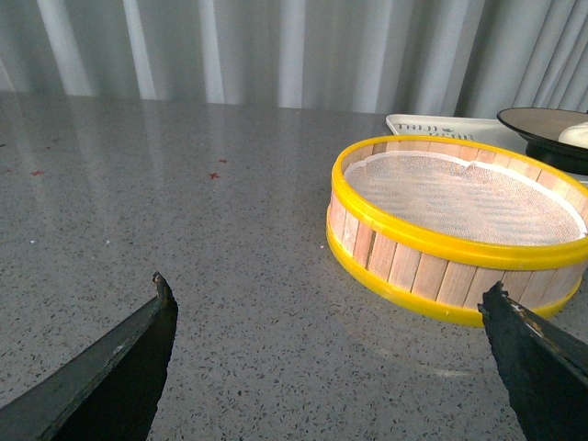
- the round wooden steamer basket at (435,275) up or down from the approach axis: Down.
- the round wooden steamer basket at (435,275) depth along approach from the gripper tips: 12.1 cm.
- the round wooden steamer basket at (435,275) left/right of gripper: Right.
